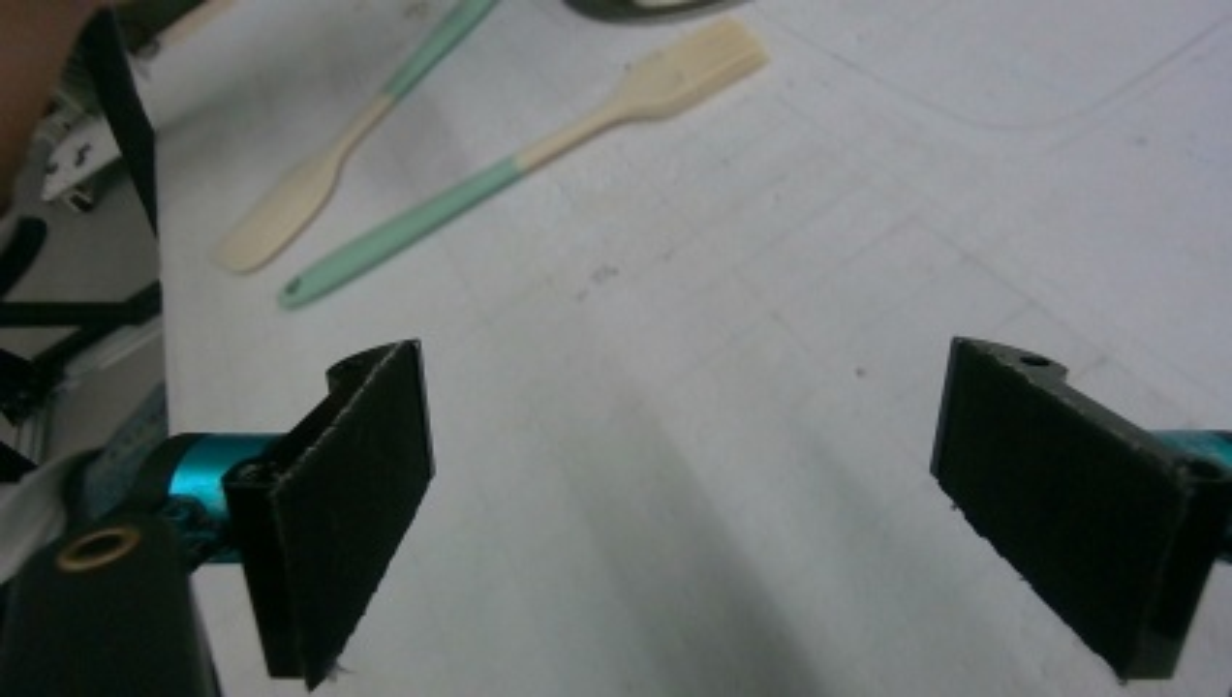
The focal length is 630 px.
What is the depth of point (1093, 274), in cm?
15.1
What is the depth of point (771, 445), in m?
0.155
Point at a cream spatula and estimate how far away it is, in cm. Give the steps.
Position in the image: (681, 74)
Edges: (289, 283), (751, 38)
Size in the image = sqrt((751 - 289)^2 + (283 - 38)^2) = 523 px
Actual size: about 19.7 cm
Distance from the camera = focal length * actual size / size in the image = 630 * 19.7 / 523 = 23.7 cm
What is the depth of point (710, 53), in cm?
23.0
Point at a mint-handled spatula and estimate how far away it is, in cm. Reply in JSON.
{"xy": [292, 201], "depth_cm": 28.0}
